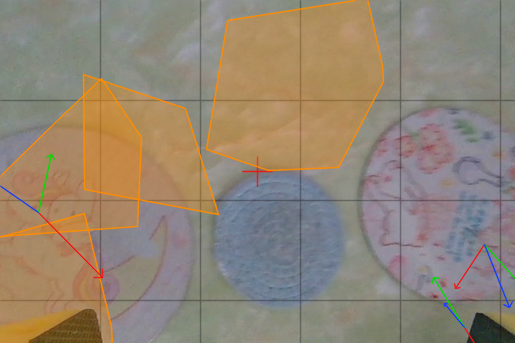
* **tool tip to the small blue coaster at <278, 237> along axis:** 17.7 centimeters.
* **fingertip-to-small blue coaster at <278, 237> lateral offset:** 0.4 centimeters to the left.
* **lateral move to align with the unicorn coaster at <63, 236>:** 16.0 centimeters to the left.
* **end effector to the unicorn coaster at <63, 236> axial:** 15.1 centimeters.
